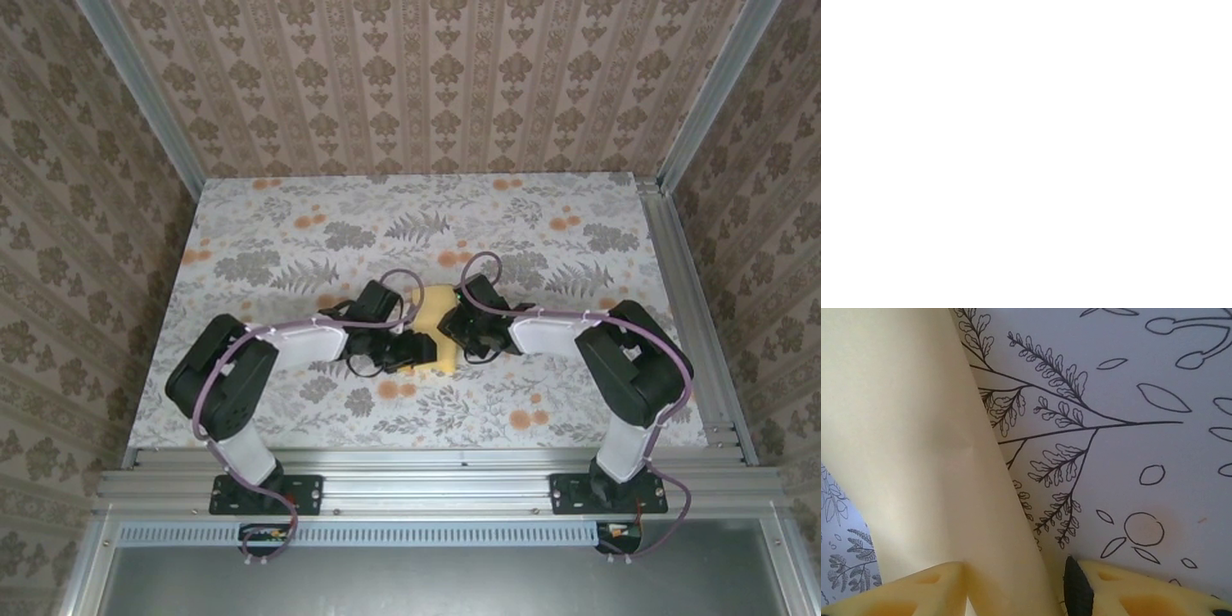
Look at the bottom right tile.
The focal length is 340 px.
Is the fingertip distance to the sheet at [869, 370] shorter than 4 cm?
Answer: Nope
